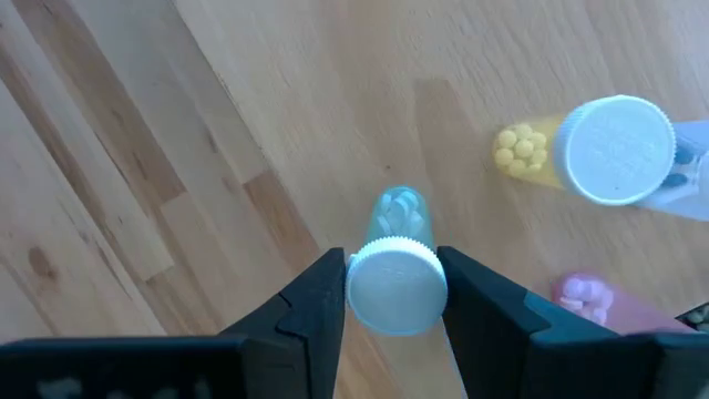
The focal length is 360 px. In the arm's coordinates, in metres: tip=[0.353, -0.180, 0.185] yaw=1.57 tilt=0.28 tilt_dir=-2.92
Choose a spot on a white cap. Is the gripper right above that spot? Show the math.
White cap: at (394, 286)
Where the gripper would land: (396, 260)
Gap right in the image: about -0.001 m
Gap up in the image: about -0.001 m
Image right, in the arm's axes = (cos(yaw), sin(yaw)) = (cos(1.57), sin(1.57)) = (0.001, 1.000)
Image up, in the arm's axes = (-sin(yaw), cos(yaw)) = (-1.000, 0.001)
Move = gap right * image right + gap up * image up = -0.001 * (0.001, 1.000) + (-0.001) * (-1.000, 0.001) = (0.001, -0.001) m
New position = tip + move = (0.353, -0.180) + (0.001, -0.001) = (0.354, -0.181) m
Length of the move = sqrt(0.001^2 + (-0.001)^2) = 0.001 m
Lined up (within 0.02 m)? 0.001 < 0.02, so yes
